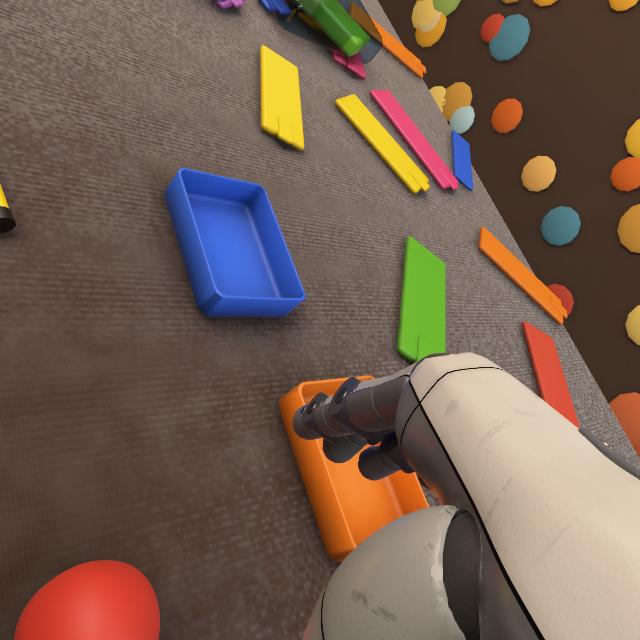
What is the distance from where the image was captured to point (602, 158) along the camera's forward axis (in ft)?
3.992

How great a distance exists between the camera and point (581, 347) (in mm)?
1249

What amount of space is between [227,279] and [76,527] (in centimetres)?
24.8

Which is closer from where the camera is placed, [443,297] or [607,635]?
[607,635]

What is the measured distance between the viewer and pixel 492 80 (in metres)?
1.414

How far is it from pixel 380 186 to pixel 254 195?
293 millimetres

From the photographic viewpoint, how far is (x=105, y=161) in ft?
1.592

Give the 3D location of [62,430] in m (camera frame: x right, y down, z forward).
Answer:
(-0.165, 0.071, 0.345)

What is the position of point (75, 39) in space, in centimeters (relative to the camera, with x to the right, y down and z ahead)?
(-24.7, -28.4, 54.4)

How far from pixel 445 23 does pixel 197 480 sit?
60.57 inches

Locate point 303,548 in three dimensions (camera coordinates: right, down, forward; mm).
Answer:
(-13, 174, 410)

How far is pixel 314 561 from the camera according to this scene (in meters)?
0.410

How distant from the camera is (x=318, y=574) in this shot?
0.406 metres

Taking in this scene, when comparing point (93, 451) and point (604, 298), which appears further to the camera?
point (604, 298)

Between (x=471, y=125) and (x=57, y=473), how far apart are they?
1.409m

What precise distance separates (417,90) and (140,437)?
3.260 feet

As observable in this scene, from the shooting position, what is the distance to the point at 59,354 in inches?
14.54

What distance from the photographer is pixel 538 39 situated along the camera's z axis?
1.324m

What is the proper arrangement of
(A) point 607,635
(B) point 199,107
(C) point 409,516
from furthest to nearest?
(B) point 199,107, (C) point 409,516, (A) point 607,635

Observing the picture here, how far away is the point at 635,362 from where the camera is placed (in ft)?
3.830

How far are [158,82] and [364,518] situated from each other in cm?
50.0

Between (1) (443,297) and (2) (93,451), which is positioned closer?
(2) (93,451)

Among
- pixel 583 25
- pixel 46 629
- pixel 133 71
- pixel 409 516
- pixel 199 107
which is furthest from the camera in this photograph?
pixel 583 25
